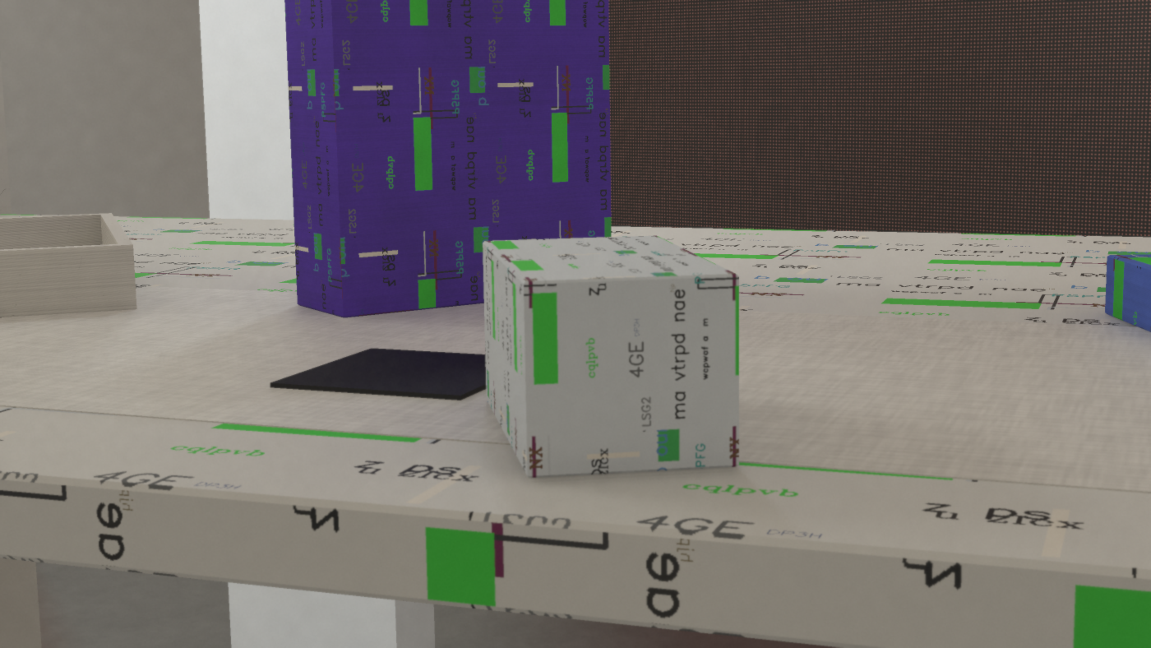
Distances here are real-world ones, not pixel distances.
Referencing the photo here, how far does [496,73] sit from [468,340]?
0.588 feet

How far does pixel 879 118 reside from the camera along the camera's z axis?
172.17 inches

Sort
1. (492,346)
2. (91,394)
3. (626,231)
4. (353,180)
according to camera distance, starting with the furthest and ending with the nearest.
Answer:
(626,231) → (353,180) → (91,394) → (492,346)

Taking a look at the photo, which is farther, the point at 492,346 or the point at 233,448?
the point at 492,346

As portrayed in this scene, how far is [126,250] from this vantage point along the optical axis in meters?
0.88

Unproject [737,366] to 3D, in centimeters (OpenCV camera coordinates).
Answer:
(5.1, 1.3, 51.7)

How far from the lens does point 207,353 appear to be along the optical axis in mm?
749

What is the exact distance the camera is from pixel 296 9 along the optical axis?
33.80 inches

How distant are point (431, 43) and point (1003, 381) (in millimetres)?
361

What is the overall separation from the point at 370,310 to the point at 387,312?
0.40 inches

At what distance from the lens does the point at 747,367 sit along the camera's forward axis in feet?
2.27

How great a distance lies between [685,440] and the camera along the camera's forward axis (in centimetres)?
51.8

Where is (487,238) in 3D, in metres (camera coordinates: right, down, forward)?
(-0.048, -0.047, 0.889)

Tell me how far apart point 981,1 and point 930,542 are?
3.94 metres

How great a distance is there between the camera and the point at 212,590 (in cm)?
310.1

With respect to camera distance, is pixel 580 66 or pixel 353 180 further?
pixel 580 66

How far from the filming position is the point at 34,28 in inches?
136.78
